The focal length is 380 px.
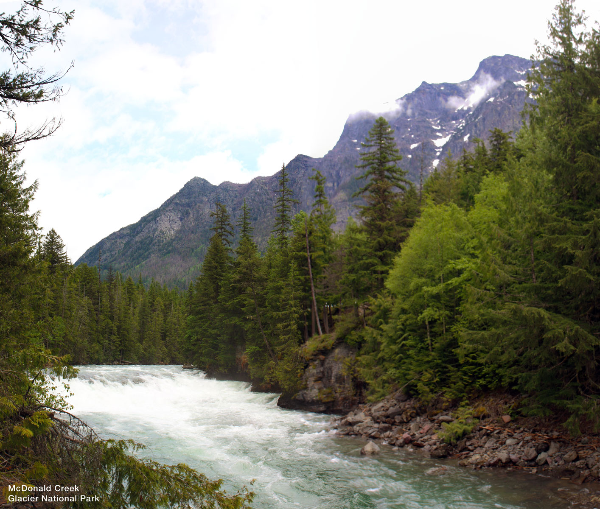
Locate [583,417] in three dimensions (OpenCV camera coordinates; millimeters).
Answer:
(9055, 5208, 12211)

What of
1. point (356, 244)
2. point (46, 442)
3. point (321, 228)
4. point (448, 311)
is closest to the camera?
point (46, 442)

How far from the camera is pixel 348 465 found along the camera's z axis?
1430 cm

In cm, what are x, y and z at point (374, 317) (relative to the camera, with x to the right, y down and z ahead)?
(459, 389, 2344)

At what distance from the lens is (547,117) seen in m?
13.2

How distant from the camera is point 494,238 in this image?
14.4 m

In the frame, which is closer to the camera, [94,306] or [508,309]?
[508,309]

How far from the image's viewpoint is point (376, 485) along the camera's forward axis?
1241 centimetres

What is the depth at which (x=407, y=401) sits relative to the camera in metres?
19.8

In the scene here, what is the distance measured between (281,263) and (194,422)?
52.0ft

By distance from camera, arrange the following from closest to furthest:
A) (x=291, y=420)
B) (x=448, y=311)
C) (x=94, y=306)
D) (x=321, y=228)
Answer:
(x=448, y=311), (x=291, y=420), (x=321, y=228), (x=94, y=306)

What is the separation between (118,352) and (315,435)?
5431cm

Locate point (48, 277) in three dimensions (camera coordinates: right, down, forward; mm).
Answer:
(-9263, 851, 14070)

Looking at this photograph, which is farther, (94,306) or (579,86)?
(94,306)

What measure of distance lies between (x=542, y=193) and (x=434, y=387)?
1019 centimetres

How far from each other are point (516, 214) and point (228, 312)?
3337cm

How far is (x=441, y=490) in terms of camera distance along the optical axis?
1167 cm

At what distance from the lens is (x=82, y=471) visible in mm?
5387

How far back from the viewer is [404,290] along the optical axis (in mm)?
20562

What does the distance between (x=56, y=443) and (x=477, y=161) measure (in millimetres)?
44381

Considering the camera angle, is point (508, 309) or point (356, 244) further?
point (356, 244)

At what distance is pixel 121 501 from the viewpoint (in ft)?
17.5

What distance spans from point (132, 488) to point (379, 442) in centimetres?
1426
